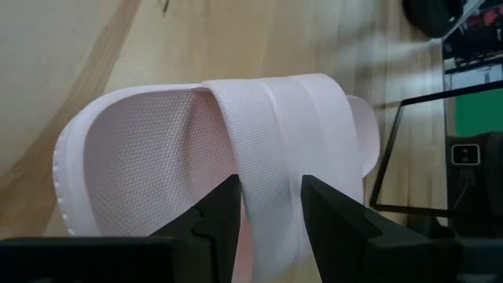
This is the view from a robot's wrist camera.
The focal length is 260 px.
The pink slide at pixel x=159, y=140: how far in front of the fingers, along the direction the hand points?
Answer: Approximately 8 millimetres.
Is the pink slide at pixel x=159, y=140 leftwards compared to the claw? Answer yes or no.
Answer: Yes.
